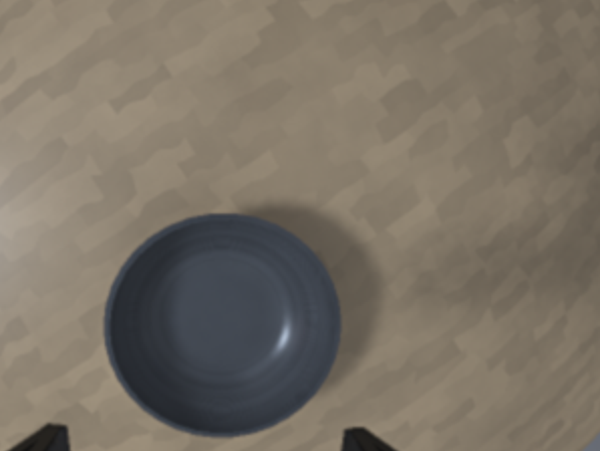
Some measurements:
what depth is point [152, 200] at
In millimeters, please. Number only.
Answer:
208
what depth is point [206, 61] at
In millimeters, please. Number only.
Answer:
208
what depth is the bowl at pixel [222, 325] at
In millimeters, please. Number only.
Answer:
216
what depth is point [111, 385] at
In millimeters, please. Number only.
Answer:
210
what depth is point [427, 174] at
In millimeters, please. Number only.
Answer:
238
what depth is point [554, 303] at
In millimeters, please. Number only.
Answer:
268
